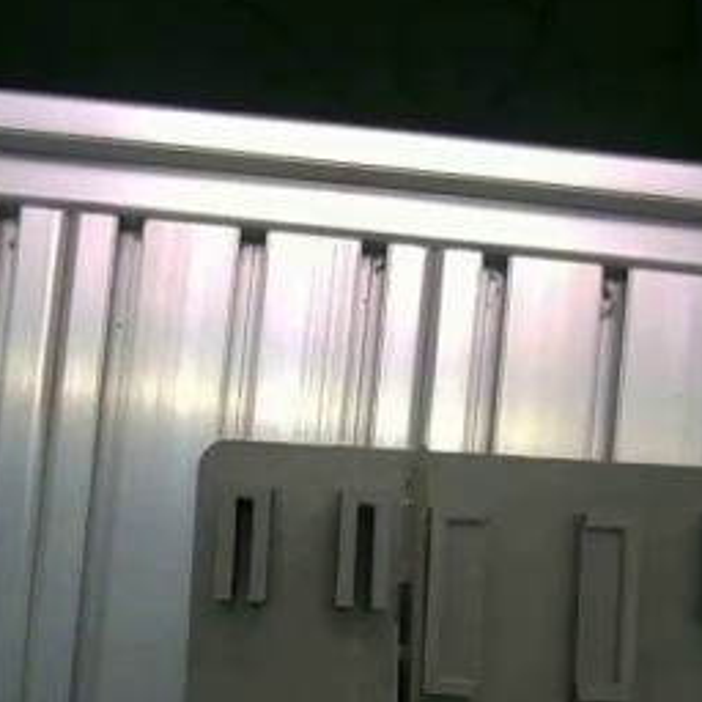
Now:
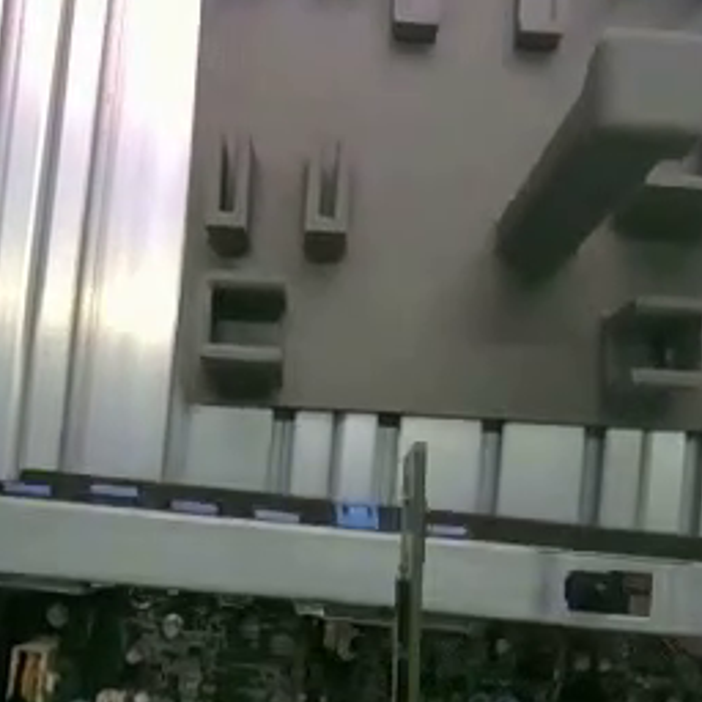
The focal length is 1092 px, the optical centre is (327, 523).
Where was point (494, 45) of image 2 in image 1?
[546, 696]
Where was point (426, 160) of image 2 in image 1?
out of view
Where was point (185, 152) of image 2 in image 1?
out of view
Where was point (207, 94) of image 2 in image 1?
out of view
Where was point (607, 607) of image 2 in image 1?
out of view
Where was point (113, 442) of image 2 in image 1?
out of view
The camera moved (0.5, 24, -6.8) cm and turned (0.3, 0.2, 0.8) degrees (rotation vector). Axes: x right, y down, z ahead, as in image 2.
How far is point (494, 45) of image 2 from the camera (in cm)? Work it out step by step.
In image 1: (546, 696)
Lens distortion: small
Without the rotation = (546, 696) rotated by (-0.3, -0.2, -0.8) degrees = (545, 699)
Shift in y = 699 - 45 = 654 px
Pixels from centre = 699 - 523 = 176 px
Depth = (focal length * move down - pixels from centre * move ahead) / shift = (1092 * 24 - 176 * (-6.8)) / 654 = (26208 - (-1196.8)) / 654 = 27404.8 / 654 = 41.9 cm
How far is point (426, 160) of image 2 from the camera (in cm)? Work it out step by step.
In image 1: out of view, so can't triangulate
Depth: about 41.1 cm
